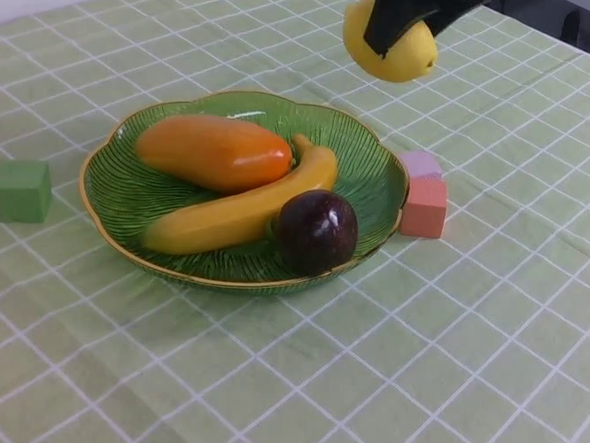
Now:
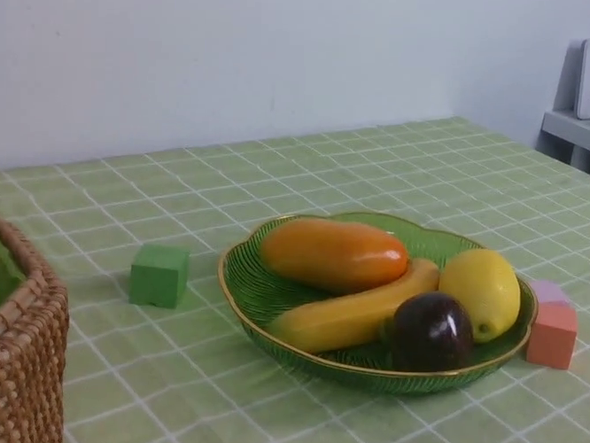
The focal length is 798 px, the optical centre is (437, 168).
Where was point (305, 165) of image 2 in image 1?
[169, 22]
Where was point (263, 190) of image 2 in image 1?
[125, 61]
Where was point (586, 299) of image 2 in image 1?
[460, 156]
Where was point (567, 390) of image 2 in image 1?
[439, 260]
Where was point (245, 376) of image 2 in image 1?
[124, 292]
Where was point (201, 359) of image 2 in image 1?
[77, 278]
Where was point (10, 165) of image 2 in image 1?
out of view
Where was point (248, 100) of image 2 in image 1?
out of view
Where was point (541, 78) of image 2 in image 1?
out of view
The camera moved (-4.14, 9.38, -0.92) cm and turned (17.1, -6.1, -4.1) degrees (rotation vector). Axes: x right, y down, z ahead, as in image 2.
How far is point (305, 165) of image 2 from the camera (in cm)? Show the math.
Match in image 1: (169, 22)
Lens distortion: small
With the camera's turn undone = (169, 22) rotated by (-17.1, 6.1, 4.1) degrees = (266, 248)
Parallax in y = 248 − 165 = 83 px
Pixels from centre = 248 − 168 = 80 px
Depth = (focal length × move down − pixels from centre × move ahead) ÷ parallax = (798 × 9.38 − 80 × (-0.92)) ÷ 83 = (7485.24 − (-73.6)) ÷ 83 = 7558.84 ÷ 83 = 91.1 cm
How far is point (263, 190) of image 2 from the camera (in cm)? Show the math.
Match in image 1: (125, 61)
Lens distortion: small
With the camera's turn undone = (125, 61) rotated by (-17.1, 6.1, 4.1) degrees = (219, 282)
Parallax in y = 282 − 190 = 92 px
Pixels from centre = 282 − 168 = 114 px
Depth = (focal length × move down − pixels from centre × move ahead) ÷ parallax = (798 × 9.38 − 114 × (-0.92)) ÷ 92 = (7485.24 − (-104.88)) ÷ 92 = 7590.12 ÷ 92 = 82.5 cm
